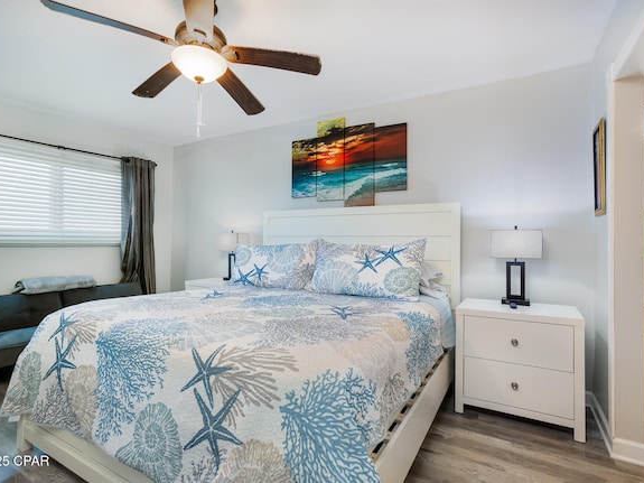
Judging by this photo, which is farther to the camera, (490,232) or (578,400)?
(490,232)

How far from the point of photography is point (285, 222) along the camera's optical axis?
350 cm

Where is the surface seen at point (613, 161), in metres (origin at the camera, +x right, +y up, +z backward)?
(1.51, 0.41, -1.71)

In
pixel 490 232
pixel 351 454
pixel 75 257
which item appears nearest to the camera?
pixel 351 454

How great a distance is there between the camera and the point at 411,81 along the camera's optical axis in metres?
2.67

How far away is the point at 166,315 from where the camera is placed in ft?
5.37

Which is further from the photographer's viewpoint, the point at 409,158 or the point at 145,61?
the point at 409,158

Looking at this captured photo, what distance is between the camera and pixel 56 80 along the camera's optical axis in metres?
2.69

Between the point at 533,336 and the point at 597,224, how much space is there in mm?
891

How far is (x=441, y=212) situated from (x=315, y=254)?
109 cm

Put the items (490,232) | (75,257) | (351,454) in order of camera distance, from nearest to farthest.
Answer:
(351,454)
(490,232)
(75,257)

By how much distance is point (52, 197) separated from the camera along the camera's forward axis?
3377 millimetres

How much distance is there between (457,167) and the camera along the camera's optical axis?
2.74 meters

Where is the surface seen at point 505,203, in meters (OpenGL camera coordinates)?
(1.42, 0.29, -2.55)

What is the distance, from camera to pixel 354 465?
92 cm

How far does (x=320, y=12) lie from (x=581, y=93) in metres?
1.93

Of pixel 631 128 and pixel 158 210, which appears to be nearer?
pixel 631 128

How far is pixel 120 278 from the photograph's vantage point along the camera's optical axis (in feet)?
12.9

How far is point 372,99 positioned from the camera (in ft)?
9.84

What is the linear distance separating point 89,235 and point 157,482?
3.28m

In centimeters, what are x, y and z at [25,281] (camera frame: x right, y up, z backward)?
(-270, -37, -306)

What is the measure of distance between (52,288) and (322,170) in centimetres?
280

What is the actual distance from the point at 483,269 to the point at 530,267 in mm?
319
